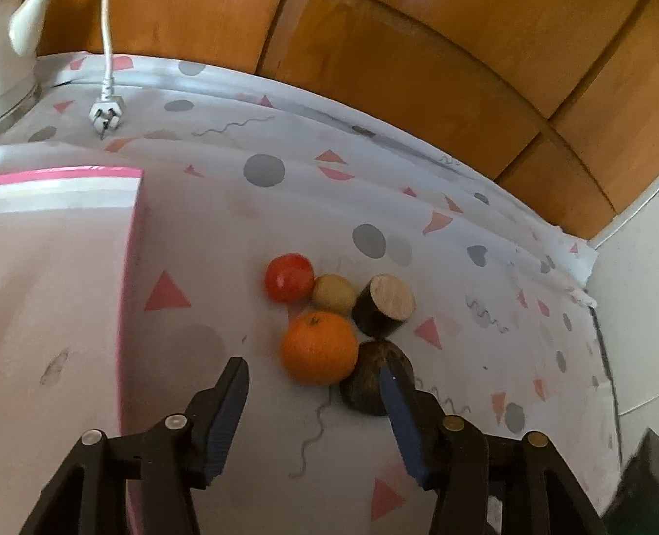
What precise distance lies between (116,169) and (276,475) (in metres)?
0.188

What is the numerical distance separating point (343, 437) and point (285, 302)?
8.3cm

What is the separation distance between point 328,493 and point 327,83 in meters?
0.384

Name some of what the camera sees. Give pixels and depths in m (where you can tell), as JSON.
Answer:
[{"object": "red tomato", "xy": [289, 277], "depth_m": 0.163}, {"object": "small tan fruit", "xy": [334, 293], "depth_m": 0.172}, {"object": "pink tray", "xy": [128, 276]}]

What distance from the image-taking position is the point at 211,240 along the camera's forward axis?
6.85 inches

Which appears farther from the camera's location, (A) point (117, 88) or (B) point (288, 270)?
(A) point (117, 88)

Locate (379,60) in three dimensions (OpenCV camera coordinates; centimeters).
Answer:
(6.1, -24.1, 28.4)

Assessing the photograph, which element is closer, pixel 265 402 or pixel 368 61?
pixel 265 402

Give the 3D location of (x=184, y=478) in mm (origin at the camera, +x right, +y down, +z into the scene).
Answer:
(-33, 49, 51)

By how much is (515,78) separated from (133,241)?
1.462 feet

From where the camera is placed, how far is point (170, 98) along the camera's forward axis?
0.242 meters

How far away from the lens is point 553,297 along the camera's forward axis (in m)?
0.361

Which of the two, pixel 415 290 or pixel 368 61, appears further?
pixel 368 61

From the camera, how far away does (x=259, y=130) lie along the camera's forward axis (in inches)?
10.05

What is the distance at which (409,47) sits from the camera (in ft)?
0.878

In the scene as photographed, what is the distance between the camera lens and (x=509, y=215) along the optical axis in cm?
40.4

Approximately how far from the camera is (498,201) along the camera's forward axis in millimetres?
402

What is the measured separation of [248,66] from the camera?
0.281m
